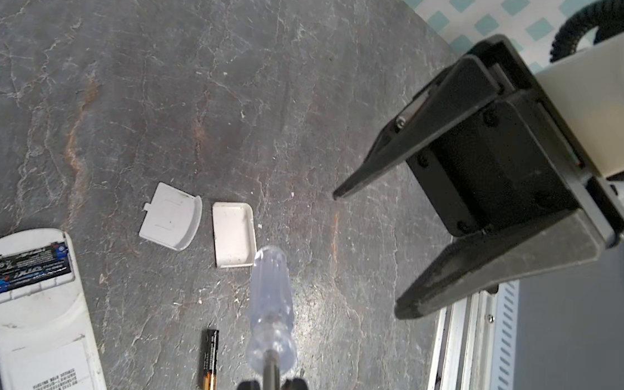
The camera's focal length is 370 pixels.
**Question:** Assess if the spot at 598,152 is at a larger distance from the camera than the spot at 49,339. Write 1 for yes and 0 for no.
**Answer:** 0

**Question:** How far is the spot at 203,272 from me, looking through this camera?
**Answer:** 315 mm from the camera.

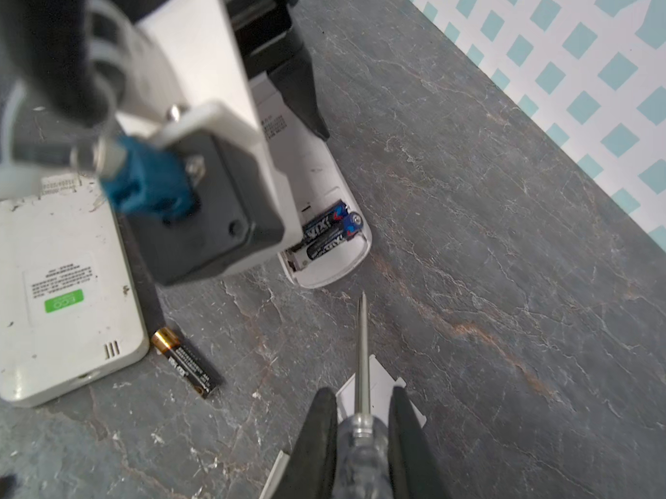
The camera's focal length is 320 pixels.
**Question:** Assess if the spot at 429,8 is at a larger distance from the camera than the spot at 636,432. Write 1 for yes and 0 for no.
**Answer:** 1

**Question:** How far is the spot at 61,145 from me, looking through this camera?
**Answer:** 66 mm from the camera.

